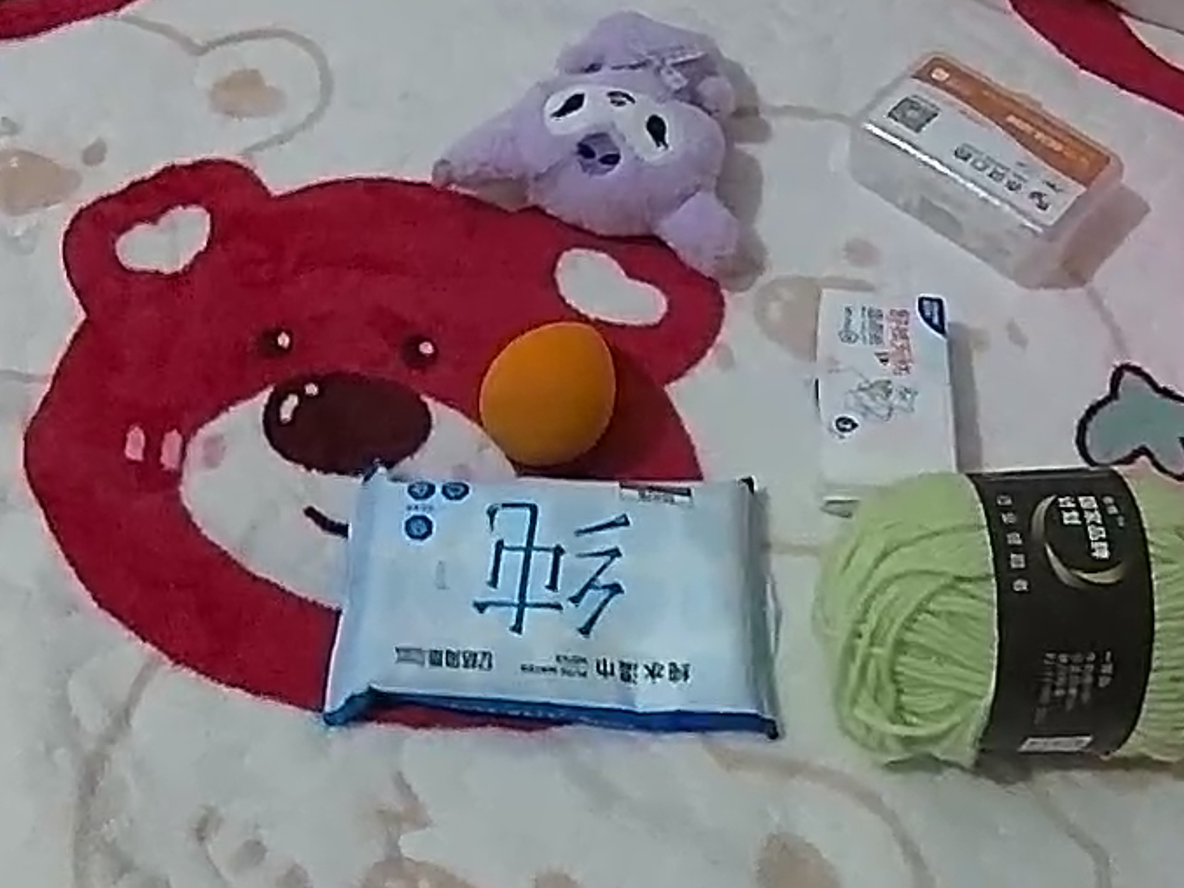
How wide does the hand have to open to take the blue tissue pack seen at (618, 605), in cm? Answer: 7.0
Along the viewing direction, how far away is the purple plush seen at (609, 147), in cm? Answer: 42.8
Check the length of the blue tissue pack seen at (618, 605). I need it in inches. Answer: 4.7
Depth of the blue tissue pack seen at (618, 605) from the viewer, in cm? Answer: 36.7
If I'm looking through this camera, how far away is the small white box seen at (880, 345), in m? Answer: 0.412
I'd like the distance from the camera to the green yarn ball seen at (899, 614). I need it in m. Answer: 0.320
